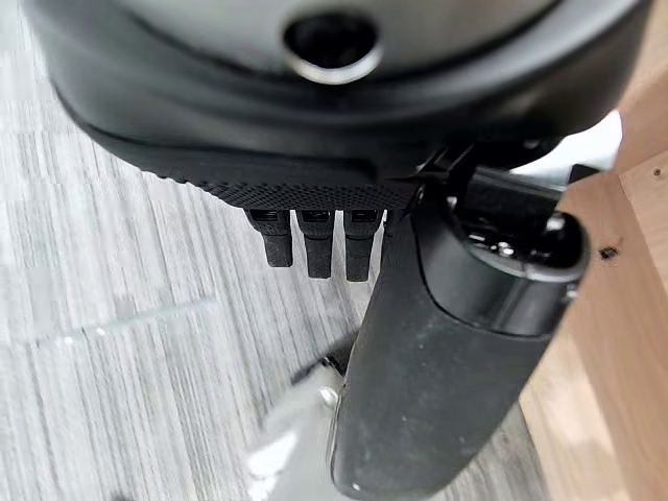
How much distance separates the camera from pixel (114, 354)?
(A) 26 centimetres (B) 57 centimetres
B
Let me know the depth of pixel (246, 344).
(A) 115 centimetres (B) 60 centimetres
B
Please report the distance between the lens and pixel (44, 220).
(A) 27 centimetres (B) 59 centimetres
B
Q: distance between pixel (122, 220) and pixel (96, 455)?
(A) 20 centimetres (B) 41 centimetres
B
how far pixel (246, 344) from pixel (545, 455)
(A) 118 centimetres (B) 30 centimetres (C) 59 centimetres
C
